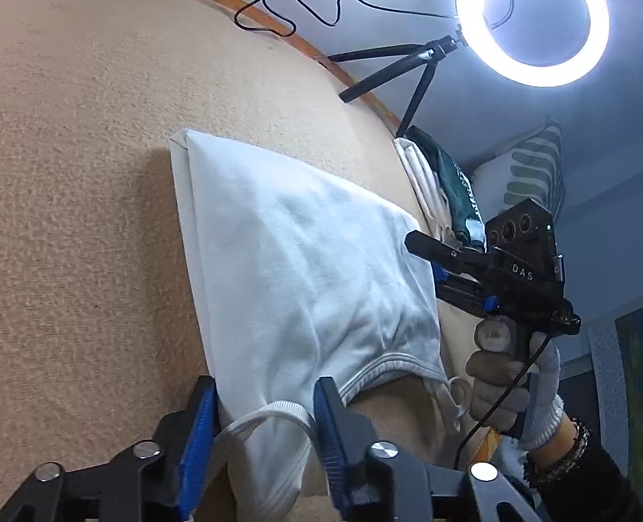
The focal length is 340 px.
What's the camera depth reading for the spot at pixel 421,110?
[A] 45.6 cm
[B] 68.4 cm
B
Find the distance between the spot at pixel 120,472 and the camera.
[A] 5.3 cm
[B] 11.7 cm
A
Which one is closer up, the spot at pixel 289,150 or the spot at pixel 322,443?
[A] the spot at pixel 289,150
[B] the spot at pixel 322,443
B
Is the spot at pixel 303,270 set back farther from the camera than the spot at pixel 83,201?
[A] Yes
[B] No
A
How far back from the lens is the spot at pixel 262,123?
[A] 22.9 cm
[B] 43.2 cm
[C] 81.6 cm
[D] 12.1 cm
A
